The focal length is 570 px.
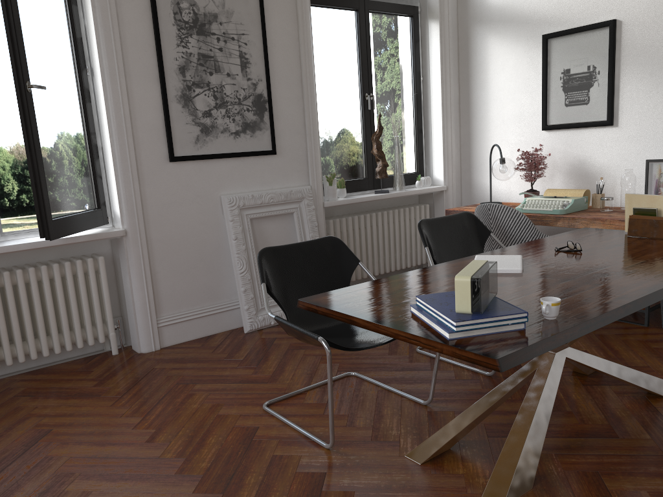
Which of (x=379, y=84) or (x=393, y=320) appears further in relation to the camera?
(x=379, y=84)

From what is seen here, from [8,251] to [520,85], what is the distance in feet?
14.4

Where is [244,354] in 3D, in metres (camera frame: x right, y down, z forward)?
(-0.60, 0.65, 3.97)

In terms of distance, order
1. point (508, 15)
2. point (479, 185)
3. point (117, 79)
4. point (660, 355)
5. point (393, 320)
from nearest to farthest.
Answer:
point (393, 320) → point (660, 355) → point (117, 79) → point (508, 15) → point (479, 185)

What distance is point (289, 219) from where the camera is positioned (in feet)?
15.6

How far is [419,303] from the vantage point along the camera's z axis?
207cm

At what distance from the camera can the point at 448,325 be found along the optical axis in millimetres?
1831

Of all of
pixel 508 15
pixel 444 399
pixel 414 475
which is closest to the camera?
pixel 414 475

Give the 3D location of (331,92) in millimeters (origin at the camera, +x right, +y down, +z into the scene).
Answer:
(-3, -1535, 5217)

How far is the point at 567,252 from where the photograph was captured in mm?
2953

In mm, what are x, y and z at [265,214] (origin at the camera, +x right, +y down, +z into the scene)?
(-523, -370, 4568)

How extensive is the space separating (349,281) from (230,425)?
3.26 ft

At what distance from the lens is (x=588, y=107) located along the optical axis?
15.7 ft

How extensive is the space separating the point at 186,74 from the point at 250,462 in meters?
2.77

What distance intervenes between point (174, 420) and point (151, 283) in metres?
1.34

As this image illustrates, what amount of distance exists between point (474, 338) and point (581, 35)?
3.96 metres

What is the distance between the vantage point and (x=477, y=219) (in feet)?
13.0

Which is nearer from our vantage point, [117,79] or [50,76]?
[50,76]

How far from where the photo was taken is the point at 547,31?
4968mm

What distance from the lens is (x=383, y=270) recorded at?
5.64 metres

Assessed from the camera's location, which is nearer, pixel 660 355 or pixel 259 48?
pixel 660 355

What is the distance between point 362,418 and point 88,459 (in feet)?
4.36

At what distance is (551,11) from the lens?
4909mm
